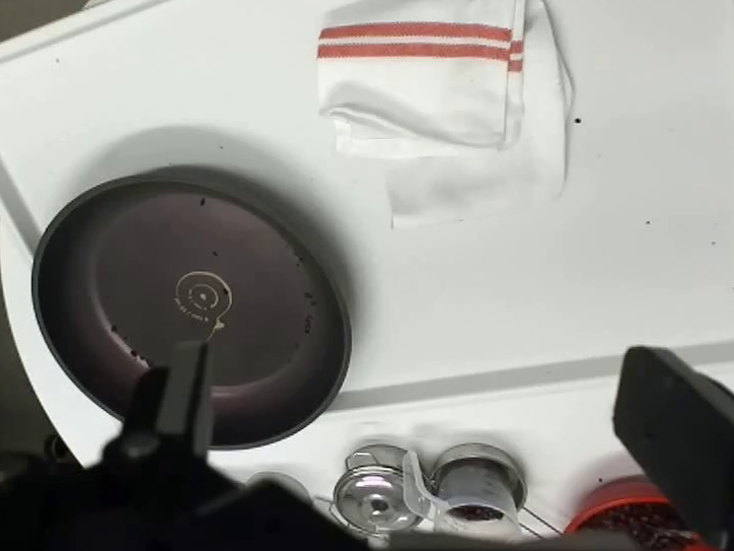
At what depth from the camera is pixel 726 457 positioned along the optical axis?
5.31 inches

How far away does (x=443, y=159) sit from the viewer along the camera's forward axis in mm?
620

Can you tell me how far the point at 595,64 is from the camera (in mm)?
588

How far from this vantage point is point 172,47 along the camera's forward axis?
2.000 feet

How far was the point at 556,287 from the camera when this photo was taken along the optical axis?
2.266 ft

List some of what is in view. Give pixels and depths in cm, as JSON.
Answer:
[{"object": "towel", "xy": [448, 95], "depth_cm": 58.1}]

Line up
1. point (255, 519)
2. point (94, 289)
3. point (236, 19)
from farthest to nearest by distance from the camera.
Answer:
point (94, 289), point (236, 19), point (255, 519)

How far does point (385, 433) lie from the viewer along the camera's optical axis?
805 mm

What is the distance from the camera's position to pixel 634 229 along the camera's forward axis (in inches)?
25.73

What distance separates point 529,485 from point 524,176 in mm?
363

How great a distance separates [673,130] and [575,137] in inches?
2.76

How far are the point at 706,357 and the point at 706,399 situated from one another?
60.8 cm

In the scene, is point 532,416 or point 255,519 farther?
point 532,416

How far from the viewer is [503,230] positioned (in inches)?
26.30

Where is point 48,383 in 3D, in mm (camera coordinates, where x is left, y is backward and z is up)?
(371, -826, -125)

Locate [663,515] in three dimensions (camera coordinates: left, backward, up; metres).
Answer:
(-0.284, -0.758, -0.233)

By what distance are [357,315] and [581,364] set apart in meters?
0.213

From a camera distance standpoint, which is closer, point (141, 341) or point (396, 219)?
point (396, 219)
